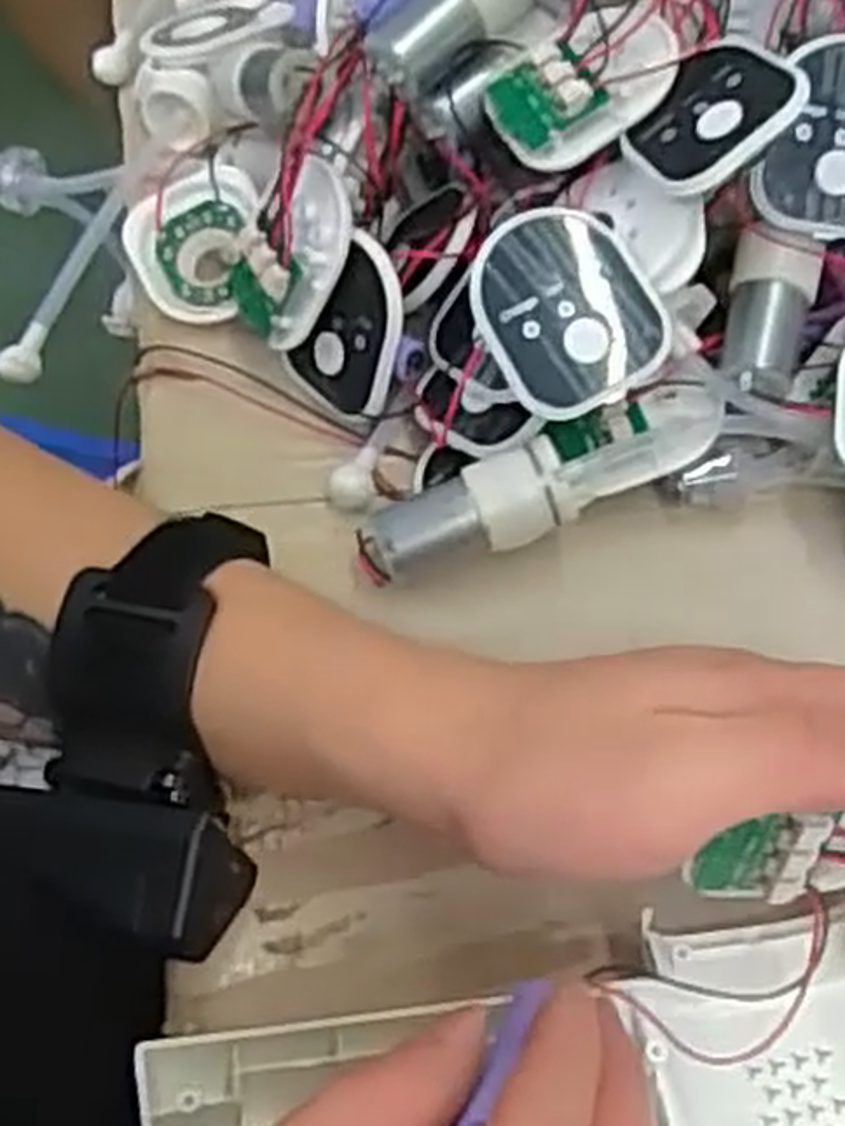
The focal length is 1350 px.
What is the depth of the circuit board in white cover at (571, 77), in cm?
40.1
